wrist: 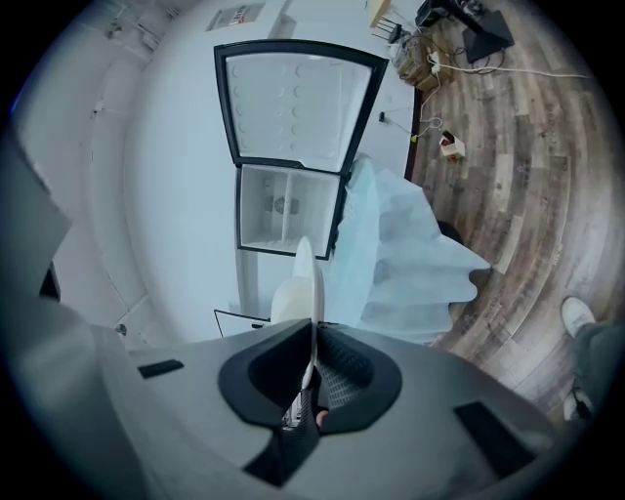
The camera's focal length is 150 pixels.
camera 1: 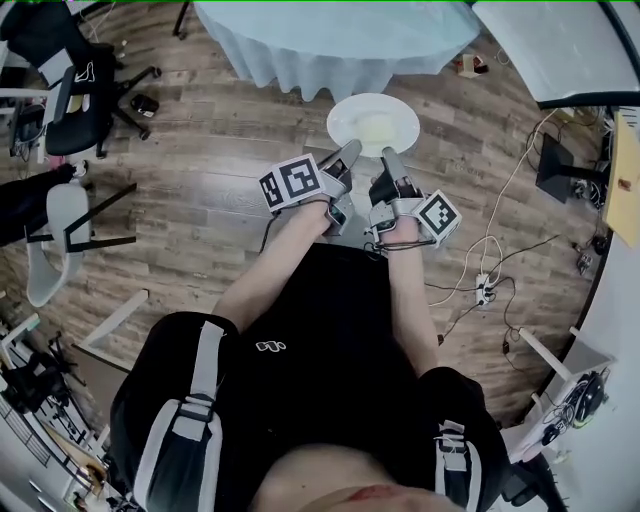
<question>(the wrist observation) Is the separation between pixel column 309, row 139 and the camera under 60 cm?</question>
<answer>yes</answer>
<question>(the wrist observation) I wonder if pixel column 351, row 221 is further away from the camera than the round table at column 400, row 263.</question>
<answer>yes</answer>
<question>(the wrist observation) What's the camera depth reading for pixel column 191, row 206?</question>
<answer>105.8 cm</answer>
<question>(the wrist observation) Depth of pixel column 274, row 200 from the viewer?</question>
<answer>80.6 cm</answer>
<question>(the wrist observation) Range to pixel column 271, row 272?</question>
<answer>142.0 cm</answer>
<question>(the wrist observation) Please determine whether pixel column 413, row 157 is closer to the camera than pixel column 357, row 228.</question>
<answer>no</answer>
